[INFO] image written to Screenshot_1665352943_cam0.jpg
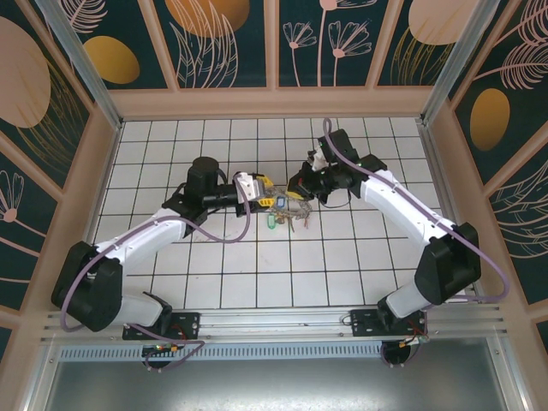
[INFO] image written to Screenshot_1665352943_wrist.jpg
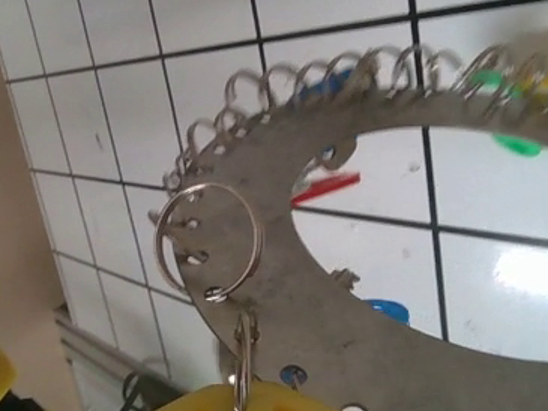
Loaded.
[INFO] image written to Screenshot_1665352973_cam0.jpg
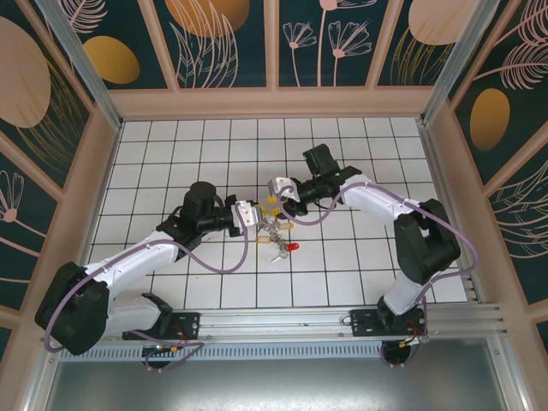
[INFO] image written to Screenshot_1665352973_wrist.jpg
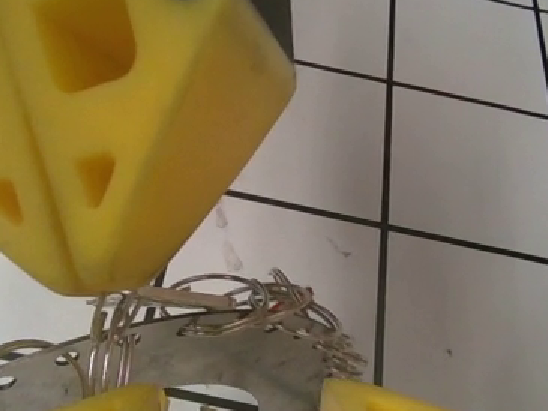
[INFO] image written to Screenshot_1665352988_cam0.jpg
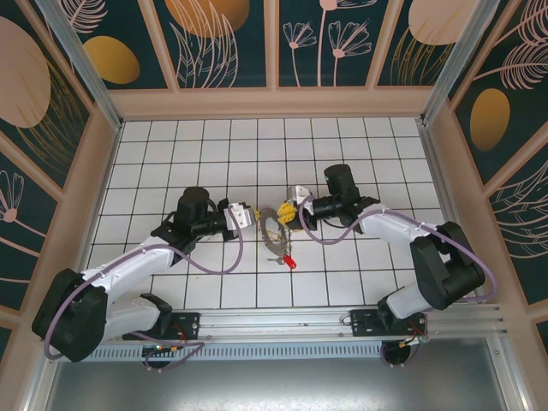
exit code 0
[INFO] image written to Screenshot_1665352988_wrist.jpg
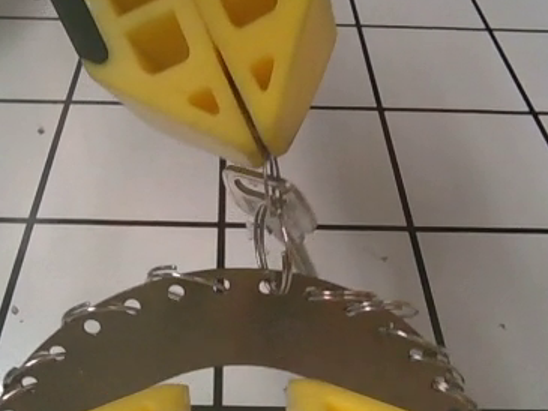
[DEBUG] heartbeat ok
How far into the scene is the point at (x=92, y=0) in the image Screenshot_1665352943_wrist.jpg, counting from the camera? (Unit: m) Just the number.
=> 0.447
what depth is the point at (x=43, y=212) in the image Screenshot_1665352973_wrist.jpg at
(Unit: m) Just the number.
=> 0.066
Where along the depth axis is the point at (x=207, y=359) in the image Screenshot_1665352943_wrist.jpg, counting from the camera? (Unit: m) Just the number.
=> 0.500
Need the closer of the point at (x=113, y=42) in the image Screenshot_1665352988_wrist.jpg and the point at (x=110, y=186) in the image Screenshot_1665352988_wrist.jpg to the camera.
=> point at (x=113, y=42) in the image Screenshot_1665352988_wrist.jpg
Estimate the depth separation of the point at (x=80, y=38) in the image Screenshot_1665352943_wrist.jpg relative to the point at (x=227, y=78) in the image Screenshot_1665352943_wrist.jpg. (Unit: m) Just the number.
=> 0.113
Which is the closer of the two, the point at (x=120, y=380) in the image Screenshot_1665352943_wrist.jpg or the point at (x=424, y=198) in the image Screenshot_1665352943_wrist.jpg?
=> point at (x=424, y=198) in the image Screenshot_1665352943_wrist.jpg
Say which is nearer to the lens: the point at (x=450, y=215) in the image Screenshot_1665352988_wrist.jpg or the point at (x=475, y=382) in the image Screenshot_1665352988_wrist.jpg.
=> point at (x=475, y=382) in the image Screenshot_1665352988_wrist.jpg
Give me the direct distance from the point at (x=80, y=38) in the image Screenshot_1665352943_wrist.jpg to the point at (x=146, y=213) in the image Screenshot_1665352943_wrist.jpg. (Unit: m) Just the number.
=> 0.156
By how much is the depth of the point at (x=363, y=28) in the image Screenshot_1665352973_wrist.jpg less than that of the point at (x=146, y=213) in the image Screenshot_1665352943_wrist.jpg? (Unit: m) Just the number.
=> 0.121
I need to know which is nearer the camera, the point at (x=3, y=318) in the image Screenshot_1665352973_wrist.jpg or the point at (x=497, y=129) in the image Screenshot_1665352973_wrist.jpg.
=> point at (x=3, y=318) in the image Screenshot_1665352973_wrist.jpg
